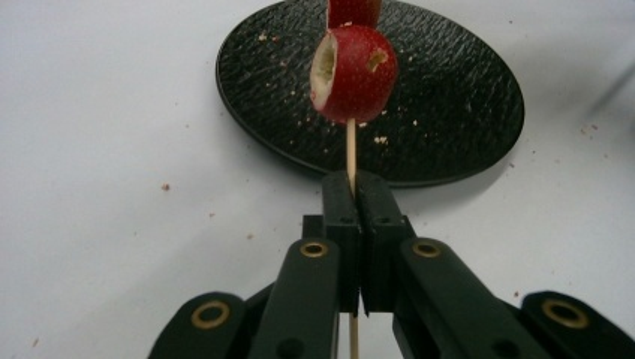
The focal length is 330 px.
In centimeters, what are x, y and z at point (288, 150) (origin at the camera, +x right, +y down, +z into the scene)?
(-1.6, -1.6, 17.2)

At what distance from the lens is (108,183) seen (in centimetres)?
17.7

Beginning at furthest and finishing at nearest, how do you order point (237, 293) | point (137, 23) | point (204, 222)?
point (137, 23)
point (204, 222)
point (237, 293)

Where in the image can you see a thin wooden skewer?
[351,148]

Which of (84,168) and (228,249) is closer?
(228,249)

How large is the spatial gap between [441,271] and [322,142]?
0.436 ft

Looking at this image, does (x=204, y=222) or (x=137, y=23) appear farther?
(x=137, y=23)

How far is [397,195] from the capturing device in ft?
0.618

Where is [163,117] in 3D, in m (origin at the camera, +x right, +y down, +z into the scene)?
(-0.100, -0.041, 0.210)

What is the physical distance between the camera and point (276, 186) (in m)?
0.185

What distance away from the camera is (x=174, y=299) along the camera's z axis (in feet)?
0.472

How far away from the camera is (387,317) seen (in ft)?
0.472

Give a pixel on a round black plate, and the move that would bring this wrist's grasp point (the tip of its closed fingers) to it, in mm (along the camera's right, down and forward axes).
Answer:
(451, 105), offset (83, -59, 111)

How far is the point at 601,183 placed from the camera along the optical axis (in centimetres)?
20.7

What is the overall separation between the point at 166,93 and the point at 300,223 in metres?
0.137

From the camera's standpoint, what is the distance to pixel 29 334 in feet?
0.432

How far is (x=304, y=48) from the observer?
0.250 meters

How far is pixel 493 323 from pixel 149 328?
0.138 metres

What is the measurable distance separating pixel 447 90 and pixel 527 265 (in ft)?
0.424
